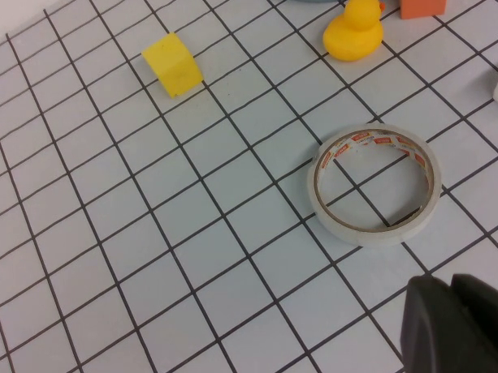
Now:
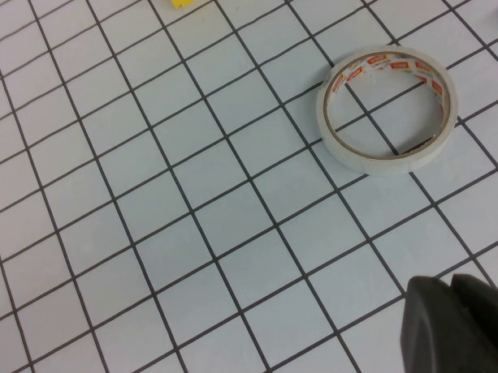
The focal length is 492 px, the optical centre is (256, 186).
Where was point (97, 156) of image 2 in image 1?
[100, 241]
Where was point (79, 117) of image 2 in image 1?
[82, 205]
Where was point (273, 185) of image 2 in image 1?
[271, 261]
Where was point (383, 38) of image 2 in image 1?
[365, 116]
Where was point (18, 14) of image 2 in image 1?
[24, 110]
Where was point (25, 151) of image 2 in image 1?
[31, 240]
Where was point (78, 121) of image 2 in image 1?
[81, 208]
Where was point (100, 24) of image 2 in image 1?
[101, 115]
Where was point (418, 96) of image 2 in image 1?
[403, 168]
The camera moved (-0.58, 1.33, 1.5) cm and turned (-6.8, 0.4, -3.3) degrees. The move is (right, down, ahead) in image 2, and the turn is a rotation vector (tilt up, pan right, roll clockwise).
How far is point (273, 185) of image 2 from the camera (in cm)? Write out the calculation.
Same point in image 1: (271, 261)
Lens distortion: small
Without the rotation = (271, 261) rotated by (6.8, -0.4, 3.3) degrees = (265, 203)
Shift in y = 203 - 185 = 18 px
Pixels from centre = 203 - 186 = 17 px
Depth = (focal length · move down - pixels from centre · move ahead) / shift = (492 · 1.33 - 17 · 1.5) / 18 = (654.36 - 25.5) / 18 = 628.86 / 18 = 34.9 cm
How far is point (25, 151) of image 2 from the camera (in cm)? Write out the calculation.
Same point in image 1: (31, 240)
Lens distortion: small
Without the rotation = (31, 240) rotated by (6.8, -0.4, 3.3) degrees = (27, 168)
Shift in y = 168 - 151 = 17 px
Pixels from centre = 168 - 186 = -18 px
Depth = (focal length · move down - pixels from centre · move ahead) / shift = (492 · 1.33 - (-18) · 1.5) / 17 = (654.36 - (-27)) / 17 = 681.36 / 17 = 40.1 cm
